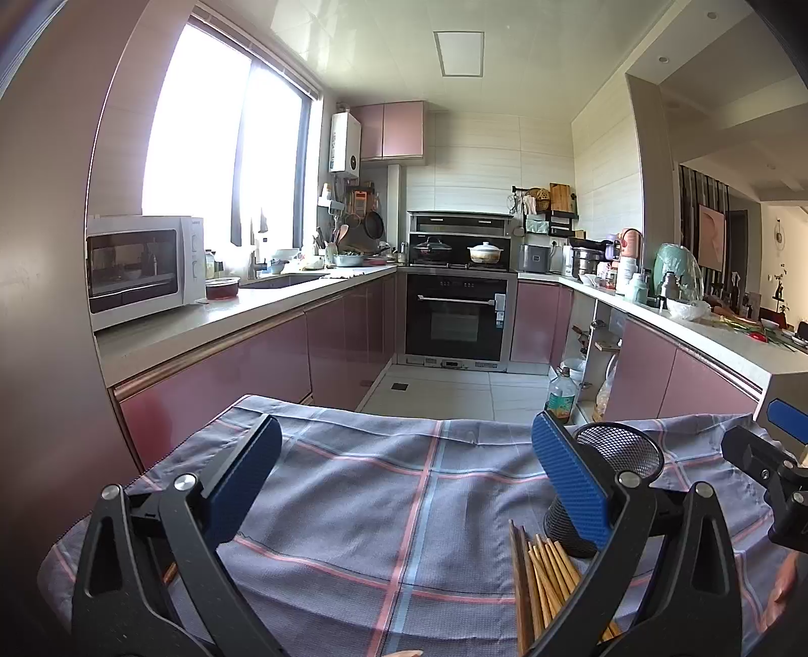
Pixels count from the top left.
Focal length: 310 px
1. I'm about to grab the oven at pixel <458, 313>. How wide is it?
33.2 inches
